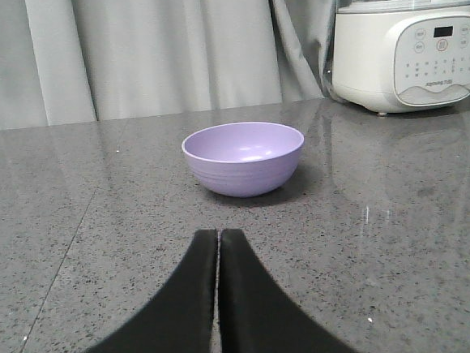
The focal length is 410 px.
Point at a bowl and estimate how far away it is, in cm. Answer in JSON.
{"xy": [261, 165], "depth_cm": 39.1}
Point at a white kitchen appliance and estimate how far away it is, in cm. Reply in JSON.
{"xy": [407, 33], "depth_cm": 60.8}
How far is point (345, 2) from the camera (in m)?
0.758
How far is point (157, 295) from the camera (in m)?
0.082
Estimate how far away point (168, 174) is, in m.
0.531
